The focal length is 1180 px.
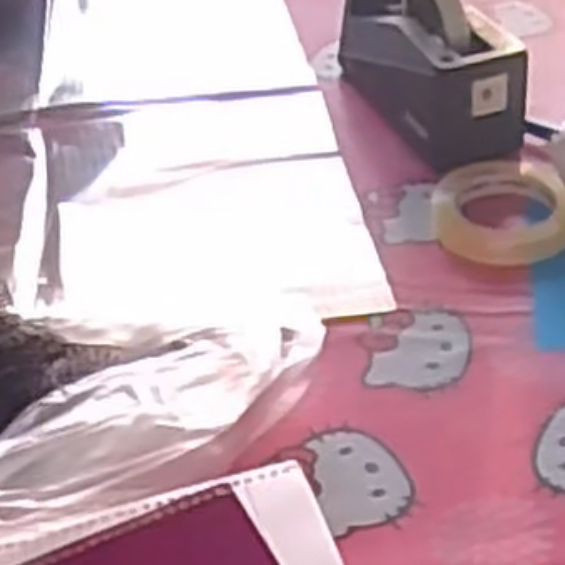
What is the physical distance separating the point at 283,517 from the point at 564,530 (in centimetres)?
16.7

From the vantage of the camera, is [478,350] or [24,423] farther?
[478,350]

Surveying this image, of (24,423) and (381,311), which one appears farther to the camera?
(381,311)

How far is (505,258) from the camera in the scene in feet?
2.729

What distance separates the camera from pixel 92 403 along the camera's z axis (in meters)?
0.641

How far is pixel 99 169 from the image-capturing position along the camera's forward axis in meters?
0.965

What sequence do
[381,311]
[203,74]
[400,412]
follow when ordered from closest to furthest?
[400,412] < [381,311] < [203,74]

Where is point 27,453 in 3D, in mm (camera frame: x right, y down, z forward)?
(-127, 86, 606)

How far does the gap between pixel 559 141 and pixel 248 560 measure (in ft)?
1.452

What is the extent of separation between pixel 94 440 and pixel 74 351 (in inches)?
4.53

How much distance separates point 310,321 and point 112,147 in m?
0.331

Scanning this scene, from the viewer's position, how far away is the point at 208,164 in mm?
950

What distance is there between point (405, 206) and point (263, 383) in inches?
11.24

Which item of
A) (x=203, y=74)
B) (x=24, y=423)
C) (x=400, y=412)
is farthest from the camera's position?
(x=203, y=74)

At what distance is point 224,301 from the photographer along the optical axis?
2.512ft

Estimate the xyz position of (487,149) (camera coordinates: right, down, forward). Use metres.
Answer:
(0.159, -0.104, 0.916)

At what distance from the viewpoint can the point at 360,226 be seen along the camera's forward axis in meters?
0.872

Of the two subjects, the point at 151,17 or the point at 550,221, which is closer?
the point at 550,221

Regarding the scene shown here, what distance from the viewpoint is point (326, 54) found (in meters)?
1.099

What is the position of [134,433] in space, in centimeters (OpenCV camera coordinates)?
(-7.7, 8.0, 63.0)

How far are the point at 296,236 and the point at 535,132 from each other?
8.85 inches

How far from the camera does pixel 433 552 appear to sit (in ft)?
2.044

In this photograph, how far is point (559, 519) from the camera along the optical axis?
0.635 meters
